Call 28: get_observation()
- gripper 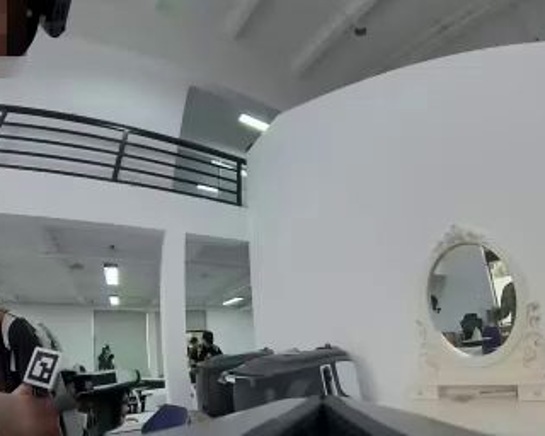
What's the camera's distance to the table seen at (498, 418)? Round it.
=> 0.5 m
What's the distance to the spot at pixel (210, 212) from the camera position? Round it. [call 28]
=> 3.2 m
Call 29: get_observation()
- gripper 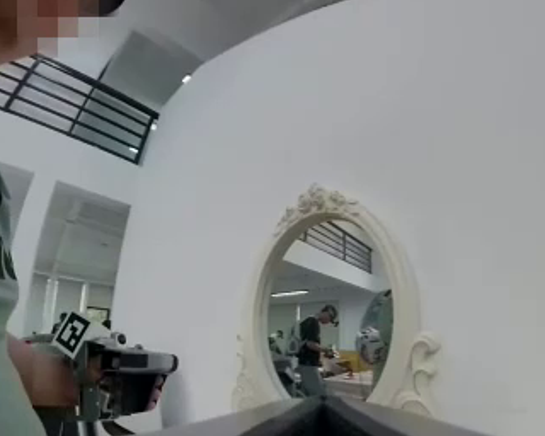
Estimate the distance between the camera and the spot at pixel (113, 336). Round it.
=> 0.4 m
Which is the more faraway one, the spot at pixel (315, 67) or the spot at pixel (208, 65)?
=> The spot at pixel (208, 65)
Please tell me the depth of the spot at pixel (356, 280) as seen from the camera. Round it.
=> 0.6 m
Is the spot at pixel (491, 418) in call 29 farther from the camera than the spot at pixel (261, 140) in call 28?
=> No
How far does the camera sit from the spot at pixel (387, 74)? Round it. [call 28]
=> 1.8 m
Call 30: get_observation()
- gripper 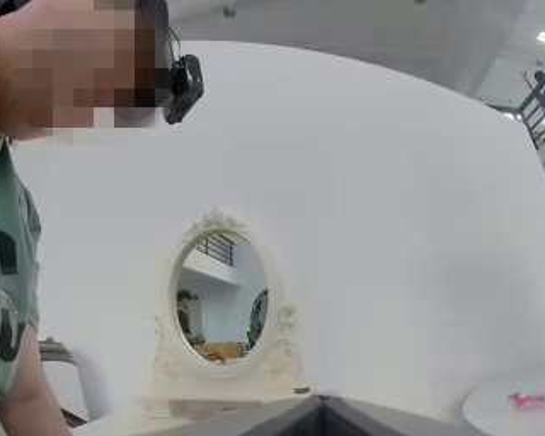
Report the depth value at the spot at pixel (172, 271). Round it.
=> 1.1 m
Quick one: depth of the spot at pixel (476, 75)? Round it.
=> 4.1 m
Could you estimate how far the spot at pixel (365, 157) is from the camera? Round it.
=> 1.2 m
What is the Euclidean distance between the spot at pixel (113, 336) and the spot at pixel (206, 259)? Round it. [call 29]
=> 0.8 m
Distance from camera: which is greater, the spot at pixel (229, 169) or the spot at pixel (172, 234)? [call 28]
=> The spot at pixel (229, 169)
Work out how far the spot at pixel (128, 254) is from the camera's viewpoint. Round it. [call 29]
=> 2.2 m
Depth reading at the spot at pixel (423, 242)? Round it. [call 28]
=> 1.3 m
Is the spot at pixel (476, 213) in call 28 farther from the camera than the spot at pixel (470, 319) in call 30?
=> Yes
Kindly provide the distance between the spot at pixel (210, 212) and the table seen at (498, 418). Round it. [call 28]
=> 3.2 m
